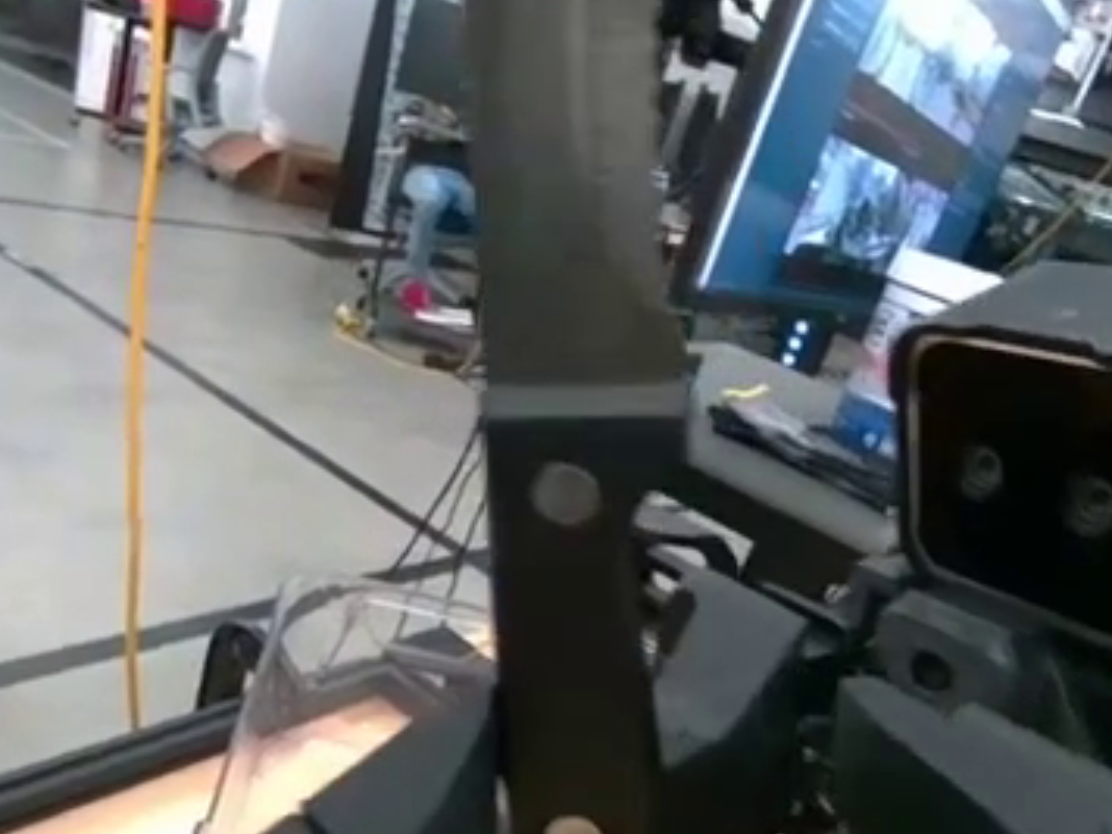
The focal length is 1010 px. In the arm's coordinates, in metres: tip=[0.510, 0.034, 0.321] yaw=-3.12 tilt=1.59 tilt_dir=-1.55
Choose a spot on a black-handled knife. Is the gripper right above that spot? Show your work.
Black-handled knife: pixel (579, 595)
Going straight down, the gripper lands at: (648, 748)
Error right in the image ≈ -0.014 m
Error up in the image ≈ -0.009 m (as if seen from straight overhead; perspective puts the point's pixel above the landing spot)
Image right, in the arm's axes = (cos(yaw), sin(yaw)) = (cos(-3.12), sin(-3.12)) = (-1.000, -0.022)
Image up, in the arm's axes = (-sin(yaw), cos(yaw)) = (0.022, -1.000)
Move = error right × image right + error up × image up = -0.014 × (-1.000, -0.022) + (-0.009) × (0.022, -1.000) = (0.014, 0.009) m
Target = tip + move = (0.510, 0.034) + (0.014, 0.009) = (0.524, 0.043) m
Distance to move = √(0.014² + 0.009²) = 0.017 m
Lined up (within 0.02 m)? 0.017 < 0.02, so yes
